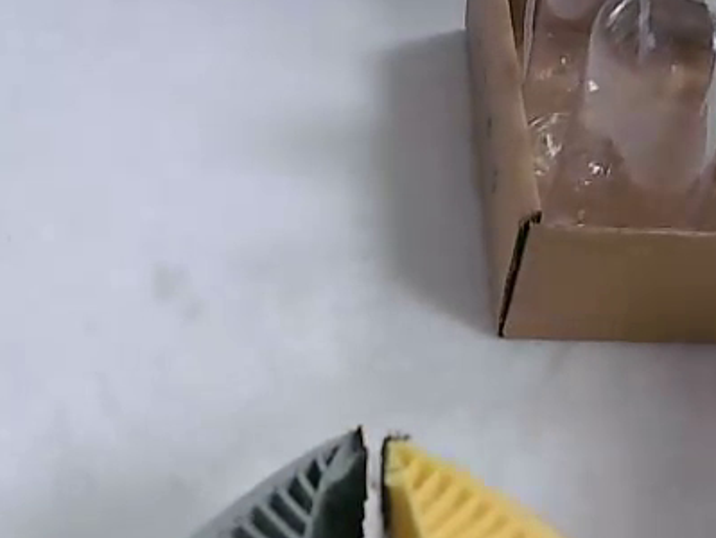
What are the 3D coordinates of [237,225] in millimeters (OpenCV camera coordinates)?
(-43, -16, 293)

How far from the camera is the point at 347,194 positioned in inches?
11.93

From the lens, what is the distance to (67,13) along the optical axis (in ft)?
1.17

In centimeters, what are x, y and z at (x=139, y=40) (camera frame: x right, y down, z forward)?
(-9.1, -9.6, 35.0)

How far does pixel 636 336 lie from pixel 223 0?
235 millimetres

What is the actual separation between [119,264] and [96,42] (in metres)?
0.12

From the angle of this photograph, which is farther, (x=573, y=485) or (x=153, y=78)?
(x=153, y=78)

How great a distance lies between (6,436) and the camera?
24.2cm

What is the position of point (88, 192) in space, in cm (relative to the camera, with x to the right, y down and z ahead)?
(-9.6, -2.7, 30.0)

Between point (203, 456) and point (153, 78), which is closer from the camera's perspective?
point (203, 456)

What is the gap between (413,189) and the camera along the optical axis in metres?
0.30

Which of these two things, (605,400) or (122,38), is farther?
(122,38)

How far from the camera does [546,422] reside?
0.798 feet

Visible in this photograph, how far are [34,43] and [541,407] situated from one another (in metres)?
0.25

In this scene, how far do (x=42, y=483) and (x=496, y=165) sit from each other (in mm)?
164

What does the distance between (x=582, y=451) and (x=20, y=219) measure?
0.668 ft

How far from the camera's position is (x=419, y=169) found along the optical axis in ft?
1.02

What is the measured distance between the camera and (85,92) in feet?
1.08

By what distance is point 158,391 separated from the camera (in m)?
0.25

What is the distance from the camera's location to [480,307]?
10.70 inches

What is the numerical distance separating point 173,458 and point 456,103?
0.18 metres
